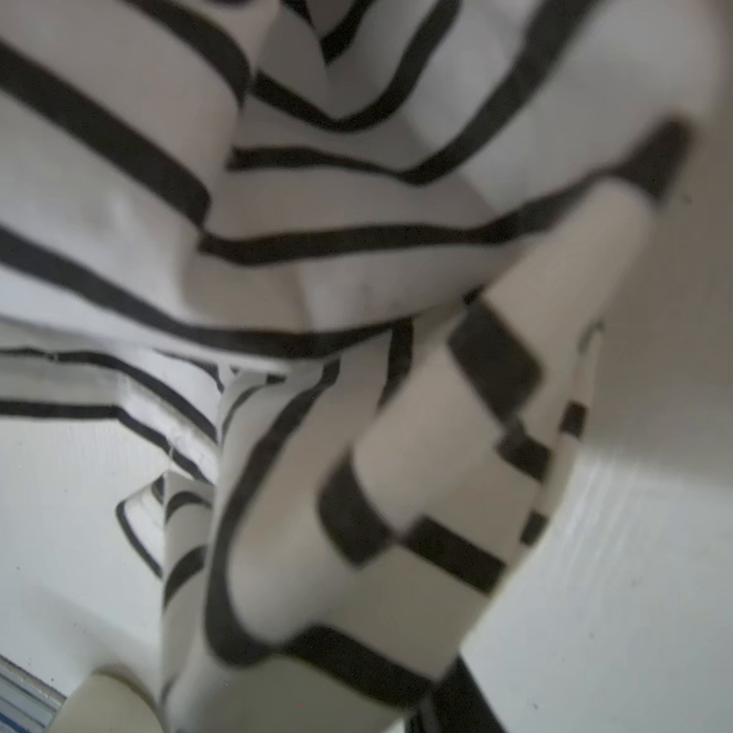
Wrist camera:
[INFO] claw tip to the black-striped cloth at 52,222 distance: 3 in
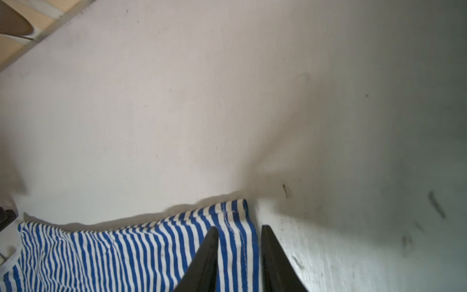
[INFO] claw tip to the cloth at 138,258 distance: 5 in
